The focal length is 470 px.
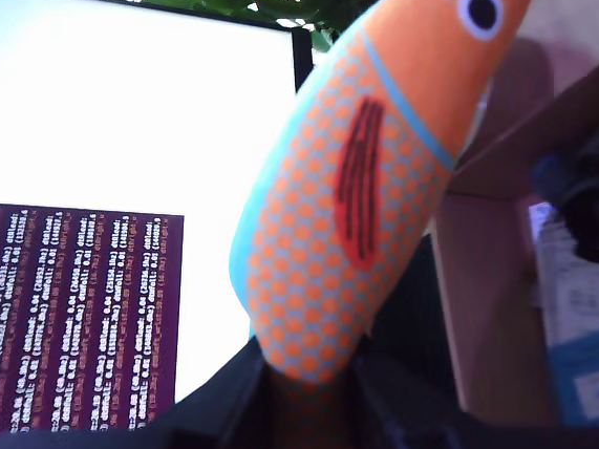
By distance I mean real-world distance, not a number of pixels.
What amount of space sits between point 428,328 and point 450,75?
30.6 centimetres

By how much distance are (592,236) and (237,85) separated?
0.279 meters

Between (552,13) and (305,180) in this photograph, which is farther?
(552,13)

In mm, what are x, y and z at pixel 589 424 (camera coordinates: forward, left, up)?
(249, -153, -106)

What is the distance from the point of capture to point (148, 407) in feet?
0.907

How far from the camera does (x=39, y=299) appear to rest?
0.284 meters

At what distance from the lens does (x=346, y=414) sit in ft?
0.358

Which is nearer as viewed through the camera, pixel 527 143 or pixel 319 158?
pixel 319 158

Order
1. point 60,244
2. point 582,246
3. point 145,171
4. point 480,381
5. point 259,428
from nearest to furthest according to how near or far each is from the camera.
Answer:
point 259,428 < point 582,246 < point 480,381 < point 60,244 < point 145,171

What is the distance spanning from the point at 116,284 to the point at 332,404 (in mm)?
227

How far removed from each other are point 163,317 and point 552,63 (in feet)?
0.972

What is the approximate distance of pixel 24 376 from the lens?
0.870ft

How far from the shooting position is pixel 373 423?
0.090 metres

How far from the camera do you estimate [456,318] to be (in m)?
0.277

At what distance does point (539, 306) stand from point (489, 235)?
53mm

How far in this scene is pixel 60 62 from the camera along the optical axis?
1.168ft

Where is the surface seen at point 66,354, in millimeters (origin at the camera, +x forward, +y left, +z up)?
(276, 136, -76)

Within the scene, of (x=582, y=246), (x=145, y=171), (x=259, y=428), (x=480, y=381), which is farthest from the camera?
(x=145, y=171)

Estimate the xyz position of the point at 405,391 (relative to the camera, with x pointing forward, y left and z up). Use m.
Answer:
(0.090, -0.020, -0.032)

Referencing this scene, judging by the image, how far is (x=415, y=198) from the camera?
10.9cm

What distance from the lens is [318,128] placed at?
10.8cm

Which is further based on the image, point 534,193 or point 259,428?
point 534,193
